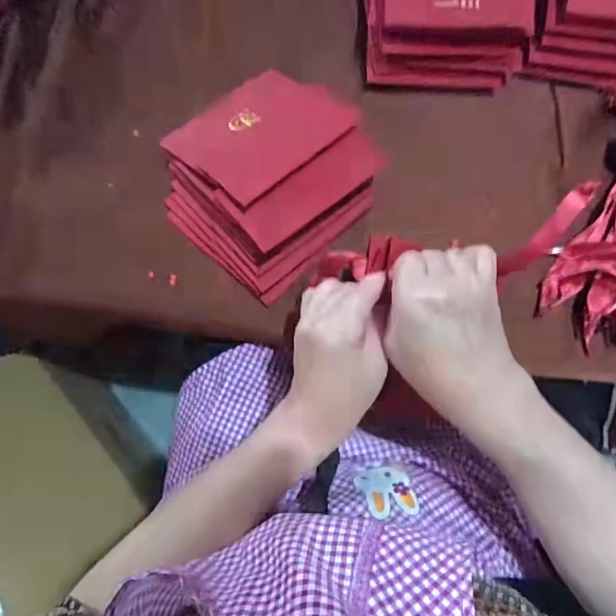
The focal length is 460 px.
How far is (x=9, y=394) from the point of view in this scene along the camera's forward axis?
77.3 centimetres

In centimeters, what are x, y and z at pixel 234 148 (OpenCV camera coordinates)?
(-6.5, -14.1, 40.5)

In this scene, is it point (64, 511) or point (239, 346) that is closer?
point (239, 346)

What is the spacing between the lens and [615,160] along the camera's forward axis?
462mm

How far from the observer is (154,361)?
2.871ft

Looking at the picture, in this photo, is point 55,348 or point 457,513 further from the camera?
point 55,348

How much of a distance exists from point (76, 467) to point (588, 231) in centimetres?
95.0

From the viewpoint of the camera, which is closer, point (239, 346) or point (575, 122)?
point (239, 346)

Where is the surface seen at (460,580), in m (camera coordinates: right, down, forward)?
(0.077, 0.137, 0.231)

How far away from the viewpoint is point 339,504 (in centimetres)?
34.2

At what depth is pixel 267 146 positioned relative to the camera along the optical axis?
1.313ft

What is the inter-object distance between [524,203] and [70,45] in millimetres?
560

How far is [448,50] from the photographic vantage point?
19.14 inches

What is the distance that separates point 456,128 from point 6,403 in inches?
32.25

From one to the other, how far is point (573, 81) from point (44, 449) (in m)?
0.989

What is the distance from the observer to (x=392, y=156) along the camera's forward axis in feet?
2.063

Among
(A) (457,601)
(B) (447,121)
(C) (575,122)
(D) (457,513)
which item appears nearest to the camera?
(A) (457,601)

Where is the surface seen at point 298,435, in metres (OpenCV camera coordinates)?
(-0.006, 0.088, 0.315)

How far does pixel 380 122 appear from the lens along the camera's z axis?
0.613 m

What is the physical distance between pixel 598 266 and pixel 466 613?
32.0 cm

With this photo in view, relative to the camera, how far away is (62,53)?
506 millimetres

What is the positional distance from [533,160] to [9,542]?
100.5cm

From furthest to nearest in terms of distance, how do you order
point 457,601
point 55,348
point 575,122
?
point 55,348 → point 575,122 → point 457,601
